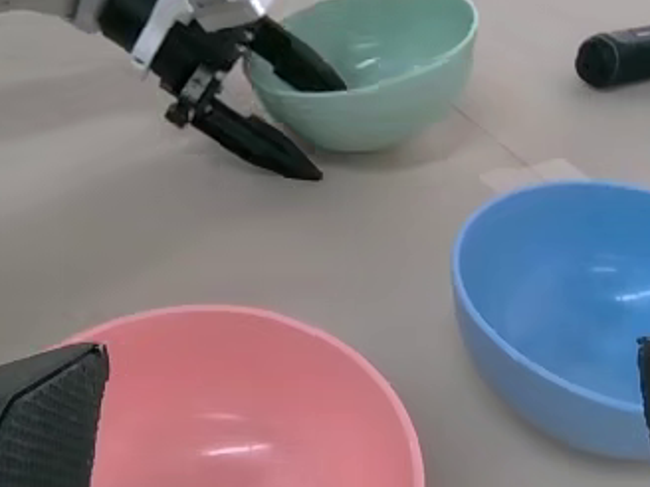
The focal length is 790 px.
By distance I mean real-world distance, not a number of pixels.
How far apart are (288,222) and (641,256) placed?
16.5 cm

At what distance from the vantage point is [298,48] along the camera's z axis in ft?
1.436

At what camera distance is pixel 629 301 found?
0.347m

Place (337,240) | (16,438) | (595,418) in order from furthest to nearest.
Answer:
1. (337,240)
2. (595,418)
3. (16,438)

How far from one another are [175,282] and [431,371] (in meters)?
0.122

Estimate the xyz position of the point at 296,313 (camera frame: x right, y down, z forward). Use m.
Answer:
(-0.013, 0.031, 0.341)

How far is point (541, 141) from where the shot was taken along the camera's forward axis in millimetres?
469

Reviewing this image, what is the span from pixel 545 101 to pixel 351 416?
1.019 ft

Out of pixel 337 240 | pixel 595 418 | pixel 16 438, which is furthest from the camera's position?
pixel 337 240

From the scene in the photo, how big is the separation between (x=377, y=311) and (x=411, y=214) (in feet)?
0.250

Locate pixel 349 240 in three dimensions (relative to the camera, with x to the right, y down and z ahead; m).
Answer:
(0.012, -0.001, 0.384)

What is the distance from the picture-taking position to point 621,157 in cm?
45.8

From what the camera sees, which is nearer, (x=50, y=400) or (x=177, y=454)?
(x=50, y=400)

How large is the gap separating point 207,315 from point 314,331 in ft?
0.128

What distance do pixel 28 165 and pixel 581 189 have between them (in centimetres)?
28.3

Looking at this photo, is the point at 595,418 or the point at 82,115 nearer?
the point at 595,418

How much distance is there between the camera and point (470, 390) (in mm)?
309

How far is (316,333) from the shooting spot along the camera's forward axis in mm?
270

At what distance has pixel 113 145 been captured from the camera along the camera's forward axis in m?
0.438

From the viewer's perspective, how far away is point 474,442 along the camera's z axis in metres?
0.289

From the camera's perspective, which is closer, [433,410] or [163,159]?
[433,410]

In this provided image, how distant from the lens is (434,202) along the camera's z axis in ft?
1.358

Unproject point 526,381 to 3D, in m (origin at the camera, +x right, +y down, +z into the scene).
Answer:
(0.068, 0.047, 0.265)
